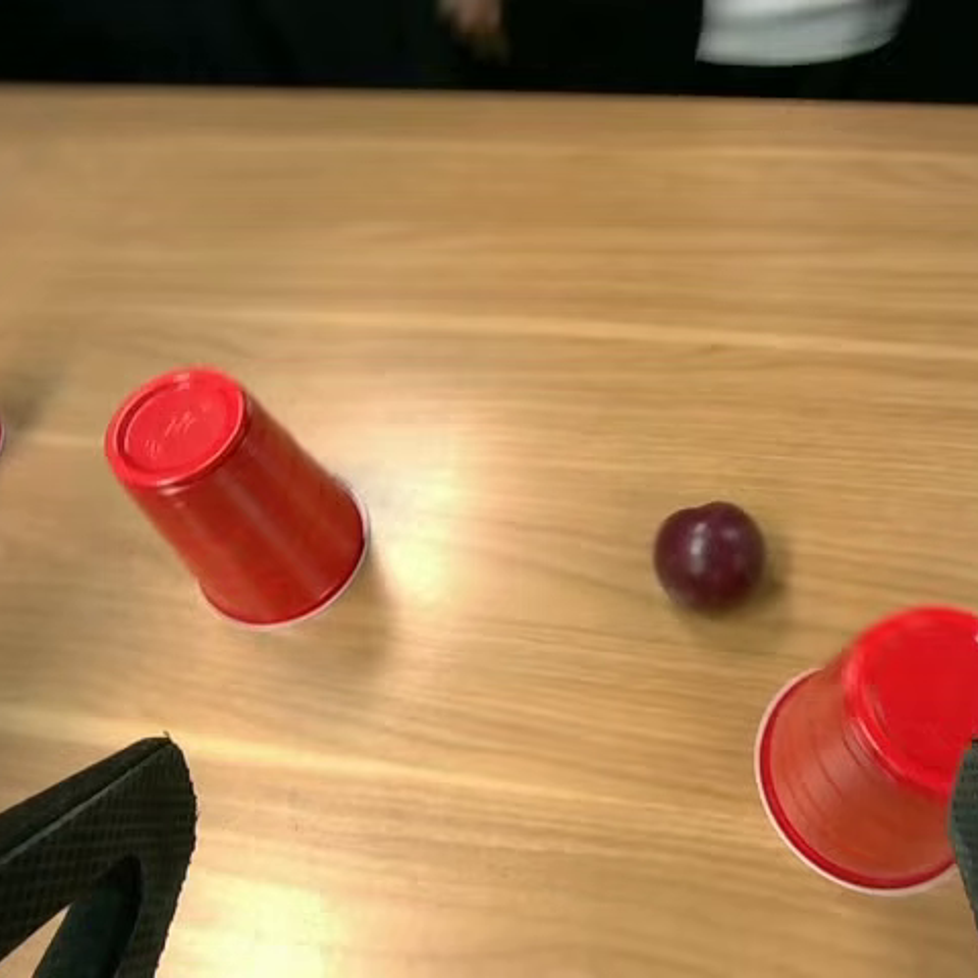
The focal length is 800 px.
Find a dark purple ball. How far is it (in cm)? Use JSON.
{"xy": [710, 549], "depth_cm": 35.7}
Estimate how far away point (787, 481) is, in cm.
42.1
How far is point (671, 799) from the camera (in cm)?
34.6
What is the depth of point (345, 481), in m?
0.448
